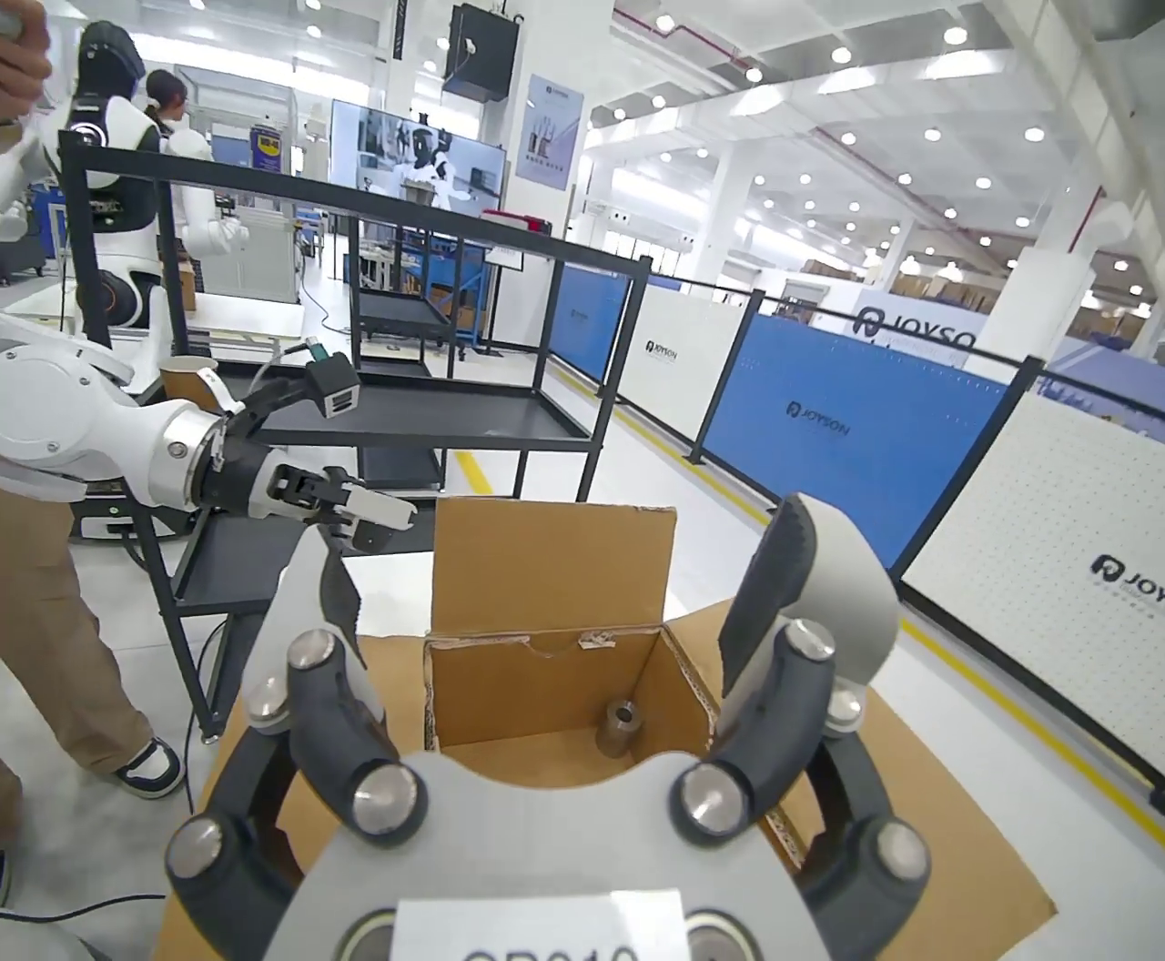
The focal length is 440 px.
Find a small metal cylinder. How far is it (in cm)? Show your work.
Position in the image: (621, 722)
Opposite edges: (605, 754), (631, 702)
Size in the image = √((631 − 605)² + (754 − 702)²) = 58 px
True size ≈ 6.0 cm
Depth = focal length × true size ÷ size in the image = 440 × 6.0 ÷ 58 = 45.5 cm
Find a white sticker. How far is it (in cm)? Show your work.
Position in the image: (621, 925)
Opposite edges: (394, 925), (684, 925)
Size in the image = 684 − 394 = 290 px
True size ≈ 3.4 cm
Depth = focal length × true size ÷ size in the image = 440 × 3.4 ÷ 290 = 5.2 cm
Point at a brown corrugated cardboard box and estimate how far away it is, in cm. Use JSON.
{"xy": [548, 599], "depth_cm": 40.0}
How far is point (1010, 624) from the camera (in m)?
1.664
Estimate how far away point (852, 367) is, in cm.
218.6
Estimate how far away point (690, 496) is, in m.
2.518
